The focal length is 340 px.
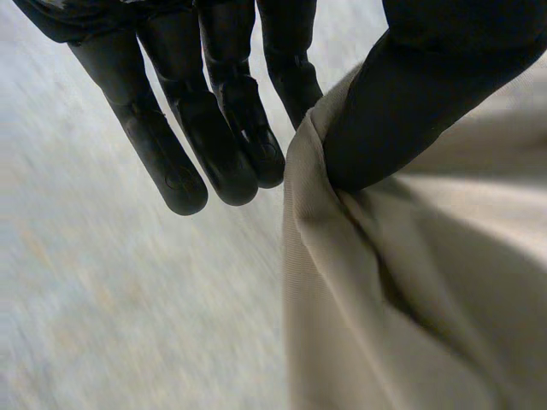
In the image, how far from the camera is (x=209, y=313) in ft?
2.226

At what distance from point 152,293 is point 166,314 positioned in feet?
0.164

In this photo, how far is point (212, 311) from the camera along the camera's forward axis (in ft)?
2.232

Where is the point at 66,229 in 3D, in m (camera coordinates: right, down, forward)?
(-0.404, 0.042, 0.647)

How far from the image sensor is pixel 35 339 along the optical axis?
1.978 feet

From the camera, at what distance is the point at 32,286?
2.024ft

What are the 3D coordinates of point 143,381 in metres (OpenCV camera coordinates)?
(-0.248, 0.329, 0.630)

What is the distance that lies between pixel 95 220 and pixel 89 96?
0.866 feet

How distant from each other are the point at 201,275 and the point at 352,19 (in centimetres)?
75.5

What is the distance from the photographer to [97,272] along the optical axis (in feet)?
2.118

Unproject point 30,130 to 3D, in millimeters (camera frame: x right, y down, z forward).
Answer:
(-487, -155, 663)

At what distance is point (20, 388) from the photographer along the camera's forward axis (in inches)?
23.05

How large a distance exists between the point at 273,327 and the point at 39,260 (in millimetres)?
471

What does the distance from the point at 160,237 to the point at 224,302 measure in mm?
188

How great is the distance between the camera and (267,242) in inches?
28.84

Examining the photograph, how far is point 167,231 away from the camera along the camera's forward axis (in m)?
0.689

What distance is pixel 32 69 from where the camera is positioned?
0.682m

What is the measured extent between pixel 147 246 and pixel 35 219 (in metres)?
0.213
